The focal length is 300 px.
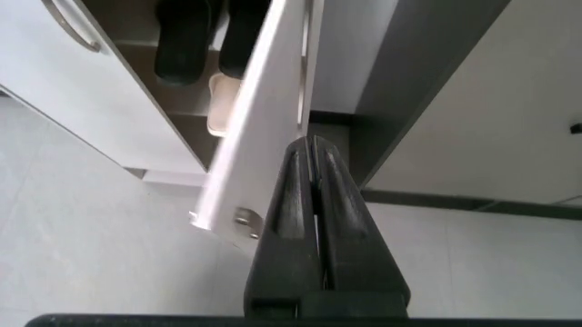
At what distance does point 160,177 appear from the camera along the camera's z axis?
988 mm

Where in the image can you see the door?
(264,118)

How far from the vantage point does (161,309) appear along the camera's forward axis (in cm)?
87.3

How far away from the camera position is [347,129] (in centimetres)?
112.5
